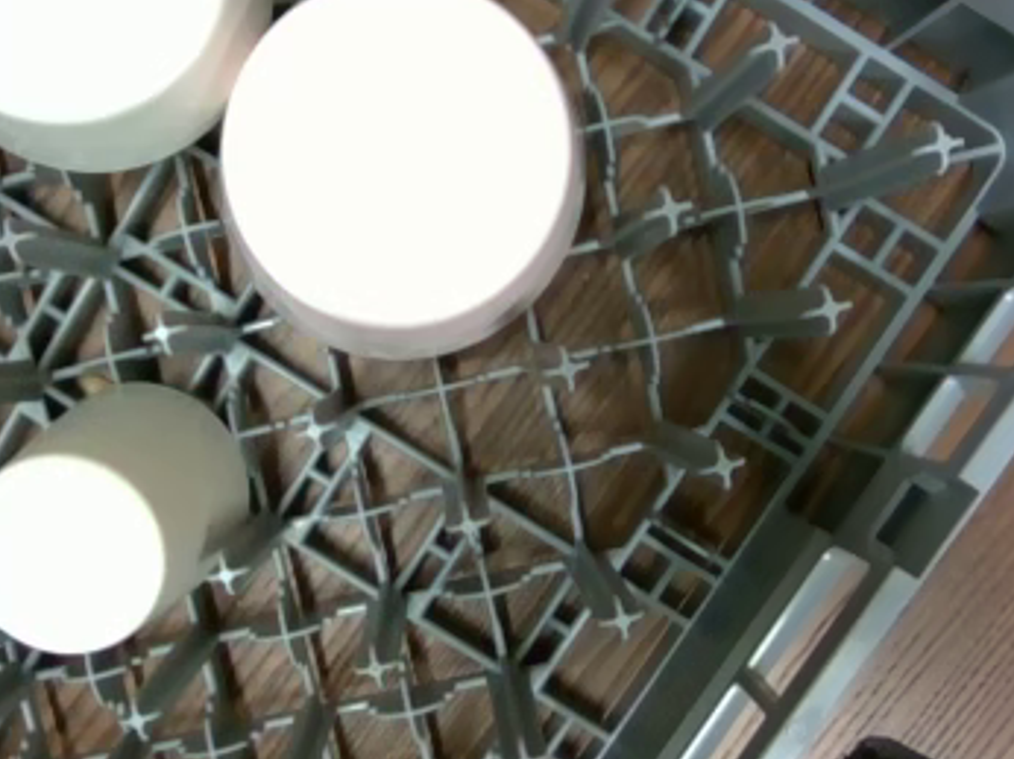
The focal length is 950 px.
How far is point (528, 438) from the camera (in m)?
0.36
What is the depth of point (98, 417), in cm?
29.6
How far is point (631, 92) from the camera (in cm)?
34.3
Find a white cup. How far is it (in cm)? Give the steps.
Location: (109, 511)
Edge pixels: (35, 439), (174, 598)
Apparent size = √((174 - 35)² + (598 - 439)²) = 211 px
Actual size ≈ 5.9 cm
Distance from the camera = focal length × actual size / apparent size = 950 × 5.9 / 211 = 26.6 cm
